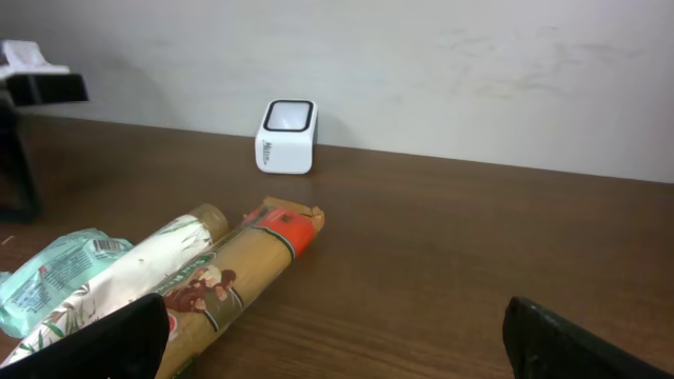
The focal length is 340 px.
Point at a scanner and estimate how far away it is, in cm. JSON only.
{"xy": [286, 138], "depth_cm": 55.5}
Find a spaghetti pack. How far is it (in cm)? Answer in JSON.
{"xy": [243, 267], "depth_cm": 31.6}
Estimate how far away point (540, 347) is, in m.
0.078
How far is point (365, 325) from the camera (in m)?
0.305
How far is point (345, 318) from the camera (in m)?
0.312
